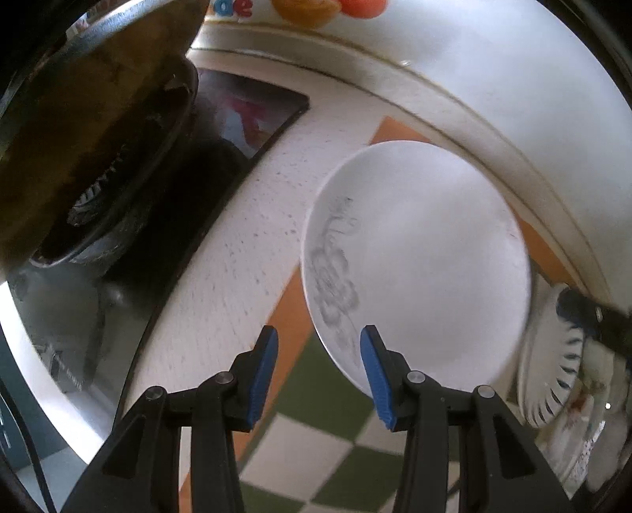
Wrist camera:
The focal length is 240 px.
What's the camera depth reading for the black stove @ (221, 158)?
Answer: 18.4 centimeters.
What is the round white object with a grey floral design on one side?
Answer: It is a plate or shallow dish.
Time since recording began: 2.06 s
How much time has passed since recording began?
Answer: 2.06 s
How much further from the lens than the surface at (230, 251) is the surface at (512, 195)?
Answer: 5.1 centimeters.
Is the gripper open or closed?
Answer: The gripper is open.
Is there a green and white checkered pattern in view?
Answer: Yes, there is.
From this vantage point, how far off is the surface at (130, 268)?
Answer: 15.7 centimeters.
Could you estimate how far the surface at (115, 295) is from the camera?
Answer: 15.2 centimeters.
